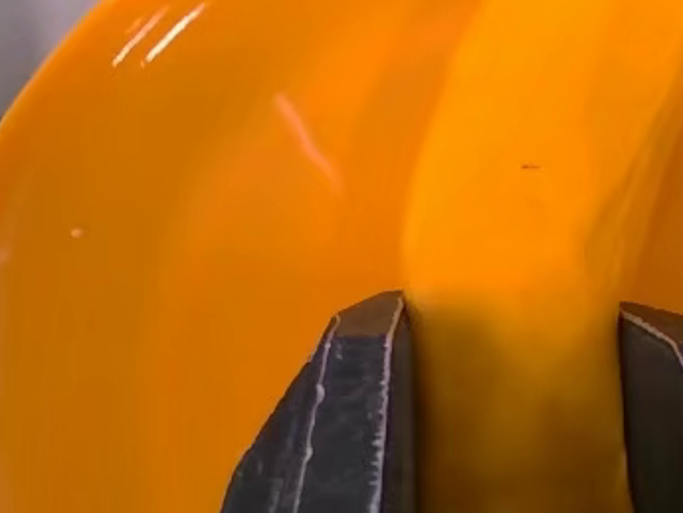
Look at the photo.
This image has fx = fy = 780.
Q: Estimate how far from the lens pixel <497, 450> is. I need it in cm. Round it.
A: 8 cm
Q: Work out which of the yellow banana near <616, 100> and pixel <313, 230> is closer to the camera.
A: the yellow banana near <616, 100>
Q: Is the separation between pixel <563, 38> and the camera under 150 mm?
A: yep
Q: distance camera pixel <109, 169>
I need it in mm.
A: 144 mm
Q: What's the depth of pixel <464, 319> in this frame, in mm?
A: 86 mm
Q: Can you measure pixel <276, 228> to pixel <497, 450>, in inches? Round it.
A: 3 in
